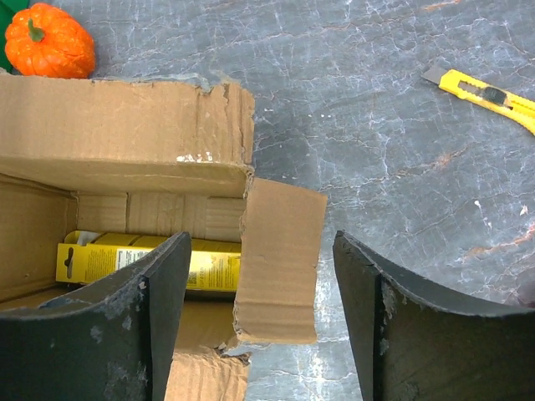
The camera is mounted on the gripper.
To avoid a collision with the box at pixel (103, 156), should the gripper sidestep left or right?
Right.

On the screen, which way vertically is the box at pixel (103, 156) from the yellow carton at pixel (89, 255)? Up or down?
Up.

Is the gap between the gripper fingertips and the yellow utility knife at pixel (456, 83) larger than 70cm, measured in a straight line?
No.

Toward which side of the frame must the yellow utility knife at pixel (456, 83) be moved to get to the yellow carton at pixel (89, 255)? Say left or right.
Left.

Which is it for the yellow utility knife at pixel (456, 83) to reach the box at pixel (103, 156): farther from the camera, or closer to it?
Closer.

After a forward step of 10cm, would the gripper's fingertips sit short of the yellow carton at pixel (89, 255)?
No.

